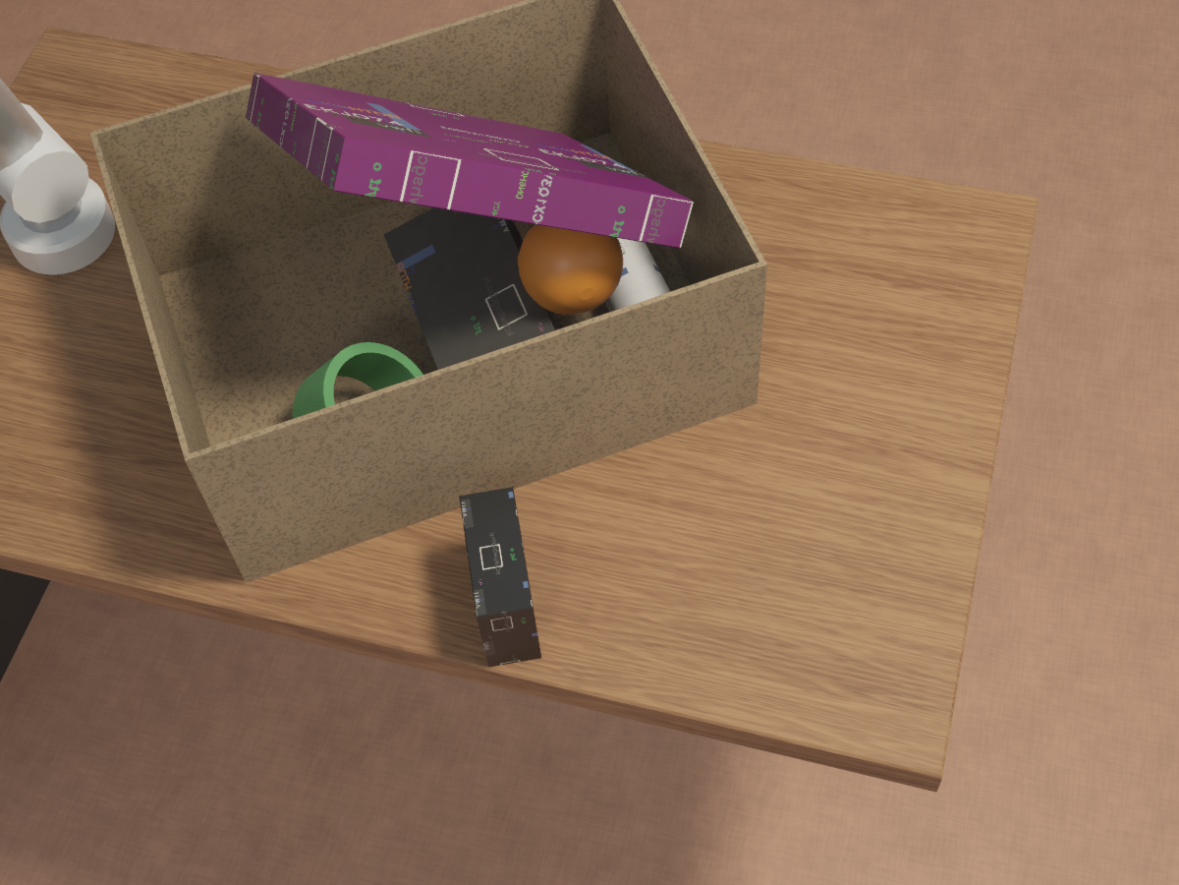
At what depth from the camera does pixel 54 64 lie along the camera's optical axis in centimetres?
144.8

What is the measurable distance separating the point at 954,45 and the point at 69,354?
62.29 inches

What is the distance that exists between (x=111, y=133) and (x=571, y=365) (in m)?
0.385

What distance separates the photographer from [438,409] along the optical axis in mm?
1076

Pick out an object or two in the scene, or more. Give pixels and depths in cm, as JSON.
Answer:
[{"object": "box", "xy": [462, 162], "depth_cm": 100.9}]

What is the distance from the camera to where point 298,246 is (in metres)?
1.321

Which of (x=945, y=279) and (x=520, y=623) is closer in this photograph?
(x=520, y=623)

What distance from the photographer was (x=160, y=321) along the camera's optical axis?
1.162 metres

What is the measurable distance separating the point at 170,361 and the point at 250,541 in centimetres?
13.7

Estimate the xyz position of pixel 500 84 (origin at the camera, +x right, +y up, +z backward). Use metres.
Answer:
(-0.070, 0.283, -1.277)

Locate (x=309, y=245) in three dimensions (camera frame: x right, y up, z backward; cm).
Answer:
(-22.8, 16.1, -132.1)

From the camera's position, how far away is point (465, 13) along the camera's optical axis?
250.8 cm

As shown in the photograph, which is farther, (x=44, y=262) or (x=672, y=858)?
(x=672, y=858)

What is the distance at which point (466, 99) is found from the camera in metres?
1.277

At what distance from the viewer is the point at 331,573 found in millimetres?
1164

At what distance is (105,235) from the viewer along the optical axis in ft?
4.333

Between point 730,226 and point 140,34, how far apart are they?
66.10 inches
